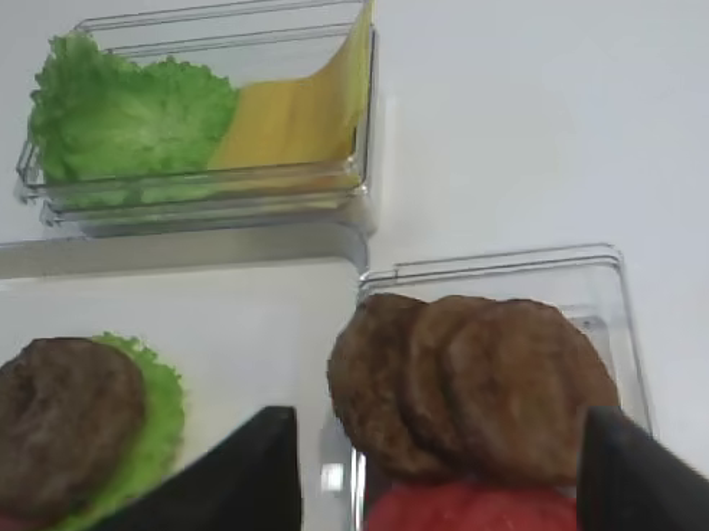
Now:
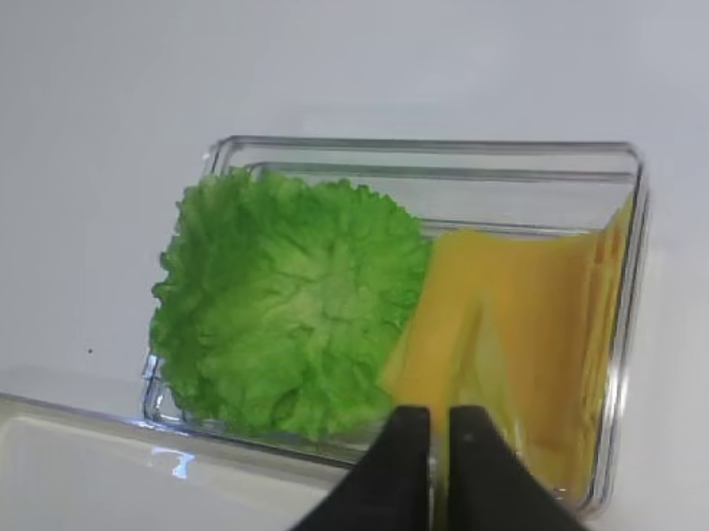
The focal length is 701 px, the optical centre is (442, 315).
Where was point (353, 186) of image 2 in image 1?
[177, 61]
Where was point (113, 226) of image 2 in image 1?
out of view
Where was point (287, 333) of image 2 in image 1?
[132, 151]
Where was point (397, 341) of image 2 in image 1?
[218, 145]
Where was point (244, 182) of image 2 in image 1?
[94, 49]
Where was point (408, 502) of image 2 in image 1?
on the gripper
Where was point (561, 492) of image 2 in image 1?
[337, 181]
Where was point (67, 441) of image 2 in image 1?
out of view
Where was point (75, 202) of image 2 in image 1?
out of view
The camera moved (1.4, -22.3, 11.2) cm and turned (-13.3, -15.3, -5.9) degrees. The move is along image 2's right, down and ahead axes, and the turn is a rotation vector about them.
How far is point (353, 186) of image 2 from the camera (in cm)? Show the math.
In image 1: (177, 61)
Lens distortion: small
Without the rotation = (177, 61) rotated by (13.3, 15.3, 5.9) degrees = (394, -140)
Disparity in y = -140 − 186 = -326 px
Pixels from centre = -140 − 315 = -455 px
Depth = (focal length × move down − pixels from centre × move ahead) ÷ disparity = (701 × (-22.3) − (-455) × 11.2) ÷ (-326) = (-15632.3 − (-5096)) ÷ (-326) = -10536.3 ÷ (-326) = 32.3 cm
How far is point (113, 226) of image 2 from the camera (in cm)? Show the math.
In image 1: out of view, so can't triangulate
Depth by eye ≈ 43.1 cm
